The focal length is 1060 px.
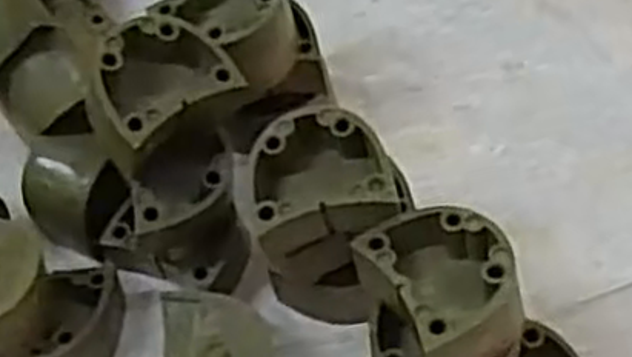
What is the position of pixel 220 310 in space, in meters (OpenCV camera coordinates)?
(-0.032, 0.044, 0.360)

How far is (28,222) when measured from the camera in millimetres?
395

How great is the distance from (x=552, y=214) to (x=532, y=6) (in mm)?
104

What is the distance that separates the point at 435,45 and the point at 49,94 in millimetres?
164

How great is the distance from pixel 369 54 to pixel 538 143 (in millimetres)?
81

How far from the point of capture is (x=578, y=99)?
0.426 metres

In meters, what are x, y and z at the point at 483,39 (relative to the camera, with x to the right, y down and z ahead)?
(0.071, -0.059, 0.448)

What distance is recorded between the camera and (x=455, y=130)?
0.425 meters

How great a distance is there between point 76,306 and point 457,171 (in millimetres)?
152

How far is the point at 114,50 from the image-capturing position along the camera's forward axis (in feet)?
1.113

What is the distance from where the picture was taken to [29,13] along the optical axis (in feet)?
1.234

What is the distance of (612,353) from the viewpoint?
36.9 centimetres

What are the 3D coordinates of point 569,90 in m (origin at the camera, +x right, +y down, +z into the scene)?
(0.103, -0.036, 0.430)

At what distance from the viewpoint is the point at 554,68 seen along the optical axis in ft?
1.431

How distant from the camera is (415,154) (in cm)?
41.9

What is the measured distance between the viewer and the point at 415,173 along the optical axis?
0.414 metres
